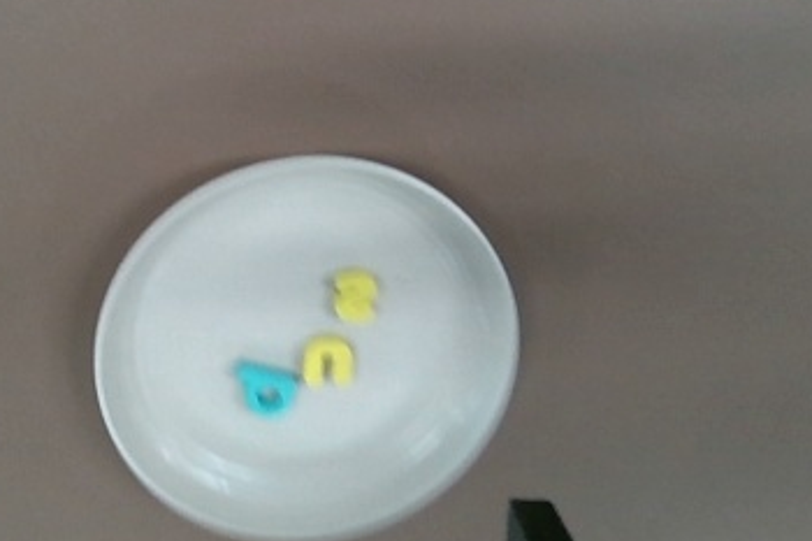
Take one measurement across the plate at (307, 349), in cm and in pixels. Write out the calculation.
Real span ≈ 19.8 cm
Edges: (96, 349), (516, 349)
Apparent span = 516 - 96 = 420 px
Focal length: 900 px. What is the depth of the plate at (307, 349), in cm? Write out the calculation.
Distance = focal length · real span / apparent span = 900 · 19.8 / 420 = 42.4 cm
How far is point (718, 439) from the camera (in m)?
0.488
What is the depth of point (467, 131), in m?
0.419
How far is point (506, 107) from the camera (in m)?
0.418
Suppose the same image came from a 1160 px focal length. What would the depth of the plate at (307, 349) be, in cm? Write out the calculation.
Distance = focal length · real span / apparent span = 1160 · 19.8 / 420 = 54.7 cm
